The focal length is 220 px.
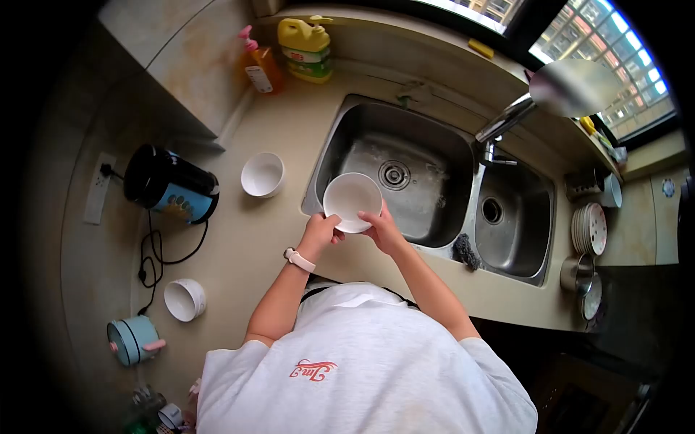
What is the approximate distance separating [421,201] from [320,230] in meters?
0.46

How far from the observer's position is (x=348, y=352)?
0.21m

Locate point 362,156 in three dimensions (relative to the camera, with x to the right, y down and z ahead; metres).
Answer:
(0.015, -0.259, 0.740)

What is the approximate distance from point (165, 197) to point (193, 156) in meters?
0.35

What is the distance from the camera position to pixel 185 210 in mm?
415

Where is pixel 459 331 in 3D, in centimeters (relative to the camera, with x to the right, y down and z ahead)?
(17.9, 17.8, 33.5)

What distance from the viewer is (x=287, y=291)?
0.35 metres

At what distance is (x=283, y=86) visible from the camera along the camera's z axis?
0.54 m

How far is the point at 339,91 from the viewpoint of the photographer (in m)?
0.56

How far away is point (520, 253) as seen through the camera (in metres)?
0.72

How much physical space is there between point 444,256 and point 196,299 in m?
0.66

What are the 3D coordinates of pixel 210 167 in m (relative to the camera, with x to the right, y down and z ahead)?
(-0.483, -0.210, 0.583)

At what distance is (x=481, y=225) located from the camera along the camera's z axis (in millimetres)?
752

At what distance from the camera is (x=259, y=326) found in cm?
31.7

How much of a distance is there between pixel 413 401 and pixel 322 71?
0.72 metres

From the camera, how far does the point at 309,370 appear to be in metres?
0.18

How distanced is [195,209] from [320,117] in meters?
0.42

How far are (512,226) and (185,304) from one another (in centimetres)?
113.3
